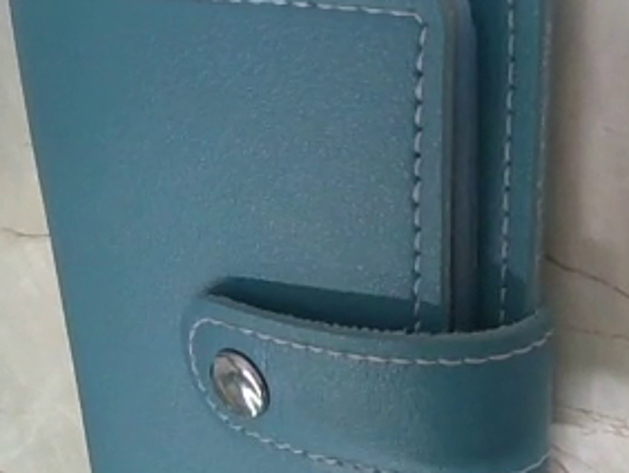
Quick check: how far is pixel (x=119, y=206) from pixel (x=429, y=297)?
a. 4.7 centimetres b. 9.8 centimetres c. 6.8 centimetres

a

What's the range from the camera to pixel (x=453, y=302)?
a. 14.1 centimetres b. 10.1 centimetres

b

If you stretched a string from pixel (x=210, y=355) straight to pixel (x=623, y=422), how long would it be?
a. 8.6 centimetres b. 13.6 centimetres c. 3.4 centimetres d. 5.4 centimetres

d

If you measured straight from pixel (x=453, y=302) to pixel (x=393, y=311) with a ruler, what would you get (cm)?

0.7 centimetres

